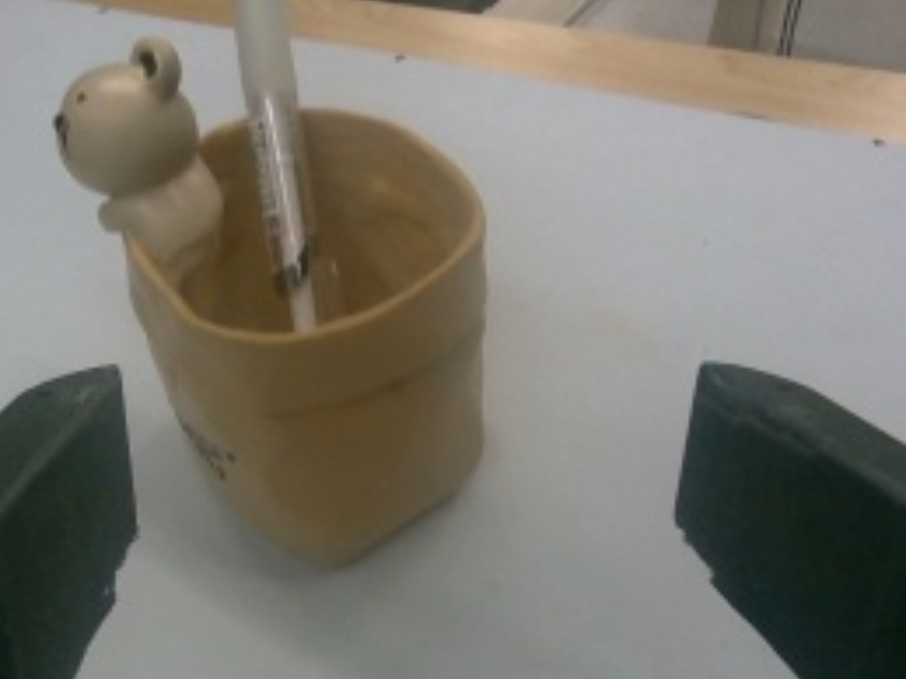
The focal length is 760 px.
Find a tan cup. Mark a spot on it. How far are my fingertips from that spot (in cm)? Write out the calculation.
Where the fingertips would meet: at (412, 460), depth ≈ 11.2 cm
Tan cup: at (330, 414), depth ≈ 14.1 cm
Ahead = object depth - fingertip depth = 14.1 - 11.2 = 2.9 cm
Right of the fingertips ≈ -1.3 cm
Down from the fingertips ≈ -0.7 cm
Straight-line distance = sqrt(ahead^2 + right^2 + down^2) = sqrt(2.9^2 + (-1.3)^2 + (-0.7)^2) = 3.3 cm
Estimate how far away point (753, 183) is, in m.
0.270
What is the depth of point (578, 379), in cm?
21.5
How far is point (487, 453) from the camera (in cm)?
20.1
